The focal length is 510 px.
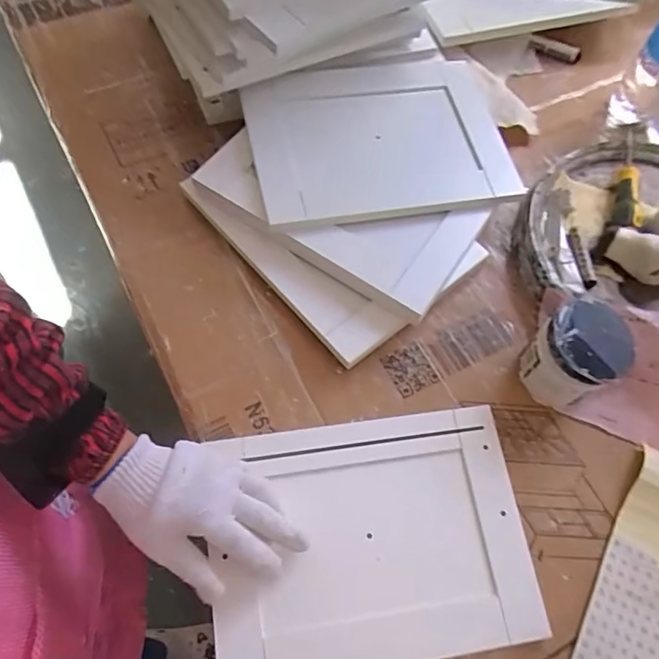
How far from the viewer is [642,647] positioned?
0.418 meters

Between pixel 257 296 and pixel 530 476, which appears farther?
pixel 257 296

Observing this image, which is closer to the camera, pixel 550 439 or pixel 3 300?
pixel 3 300

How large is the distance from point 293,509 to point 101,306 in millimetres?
1102

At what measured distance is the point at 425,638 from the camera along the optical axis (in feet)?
1.319

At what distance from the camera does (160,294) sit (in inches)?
21.73

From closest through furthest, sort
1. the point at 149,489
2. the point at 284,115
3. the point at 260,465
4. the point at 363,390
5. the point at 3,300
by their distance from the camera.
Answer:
the point at 3,300
the point at 149,489
the point at 260,465
the point at 363,390
the point at 284,115

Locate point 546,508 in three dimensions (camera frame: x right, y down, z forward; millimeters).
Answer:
(211, 175, 473)

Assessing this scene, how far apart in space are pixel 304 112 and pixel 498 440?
409mm

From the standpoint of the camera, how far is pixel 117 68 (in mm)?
690

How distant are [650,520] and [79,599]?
0.556 meters

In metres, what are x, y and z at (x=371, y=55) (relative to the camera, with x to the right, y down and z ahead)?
(0.050, -0.313, 0.632)

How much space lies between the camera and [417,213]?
55.7 centimetres

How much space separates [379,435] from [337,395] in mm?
63

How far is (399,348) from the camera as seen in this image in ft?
1.779

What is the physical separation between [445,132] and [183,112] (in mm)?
317

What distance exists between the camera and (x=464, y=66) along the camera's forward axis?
0.655m

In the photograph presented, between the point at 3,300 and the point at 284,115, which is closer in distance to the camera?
the point at 3,300

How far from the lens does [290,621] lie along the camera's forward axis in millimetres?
408

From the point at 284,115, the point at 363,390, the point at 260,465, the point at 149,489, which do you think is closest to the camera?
the point at 149,489

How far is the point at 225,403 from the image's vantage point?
50.4cm

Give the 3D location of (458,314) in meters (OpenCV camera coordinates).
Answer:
(0.144, -0.013, 0.565)

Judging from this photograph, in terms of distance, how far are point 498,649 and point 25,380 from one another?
17.13 inches
